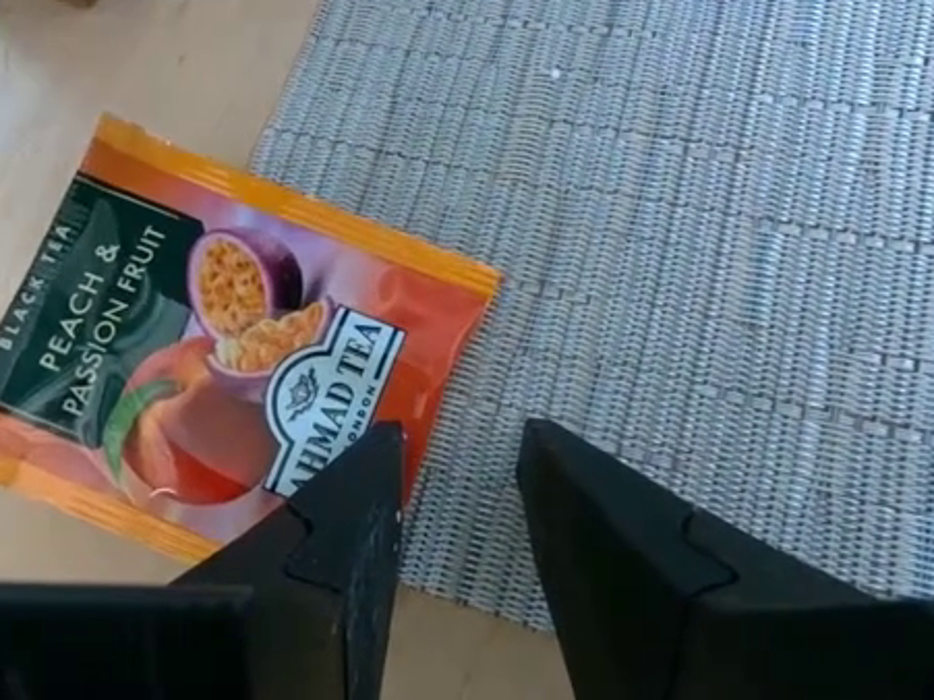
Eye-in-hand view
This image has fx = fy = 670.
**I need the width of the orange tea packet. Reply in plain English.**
7.1 cm, roughly.

